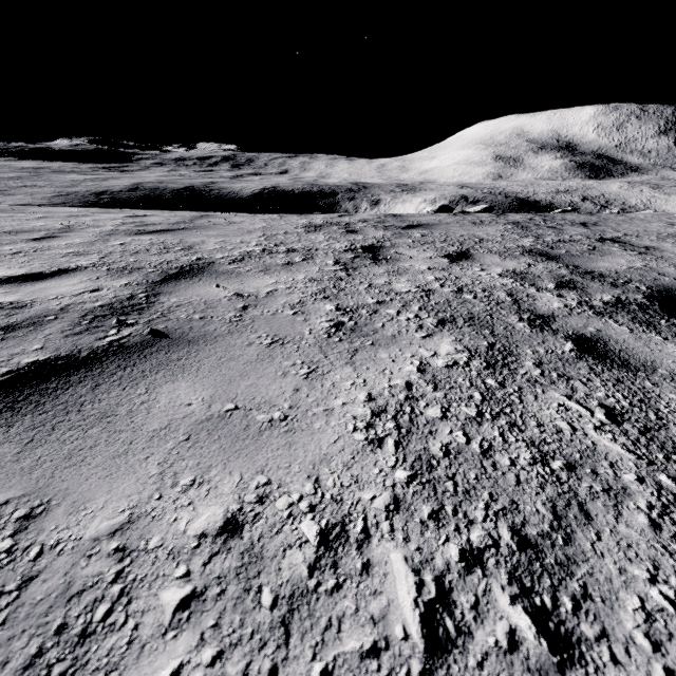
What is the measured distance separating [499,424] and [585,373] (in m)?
0.71

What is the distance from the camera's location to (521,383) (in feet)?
5.10

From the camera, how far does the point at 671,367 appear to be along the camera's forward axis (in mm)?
1737

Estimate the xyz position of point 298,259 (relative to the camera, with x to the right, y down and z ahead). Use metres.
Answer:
(-0.42, -0.84, 3.61)

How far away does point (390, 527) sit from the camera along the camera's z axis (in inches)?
35.9

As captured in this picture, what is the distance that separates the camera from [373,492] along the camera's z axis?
39.7 inches

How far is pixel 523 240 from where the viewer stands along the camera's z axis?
16.8ft

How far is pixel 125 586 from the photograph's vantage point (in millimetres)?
765

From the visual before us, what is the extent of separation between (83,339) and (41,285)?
1.27 meters

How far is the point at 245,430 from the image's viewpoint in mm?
1229

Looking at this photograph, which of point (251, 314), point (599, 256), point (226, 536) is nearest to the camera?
point (226, 536)

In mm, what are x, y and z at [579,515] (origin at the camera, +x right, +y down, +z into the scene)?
(684, 505, 958)

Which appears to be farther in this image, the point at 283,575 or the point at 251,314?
the point at 251,314

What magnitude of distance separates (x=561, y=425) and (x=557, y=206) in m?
98.5

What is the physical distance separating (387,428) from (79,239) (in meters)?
4.84

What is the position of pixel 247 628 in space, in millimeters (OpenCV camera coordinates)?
(-188, 605, 702)

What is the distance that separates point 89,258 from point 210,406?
3.07 meters

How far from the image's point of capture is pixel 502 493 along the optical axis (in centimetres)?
102

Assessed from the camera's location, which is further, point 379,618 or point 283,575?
point 283,575

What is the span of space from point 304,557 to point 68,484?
75cm

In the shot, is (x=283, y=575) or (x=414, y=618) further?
(x=283, y=575)

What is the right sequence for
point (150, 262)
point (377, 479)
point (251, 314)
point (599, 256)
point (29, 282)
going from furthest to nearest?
point (599, 256) > point (150, 262) > point (29, 282) > point (251, 314) > point (377, 479)

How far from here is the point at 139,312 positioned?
2.19 m
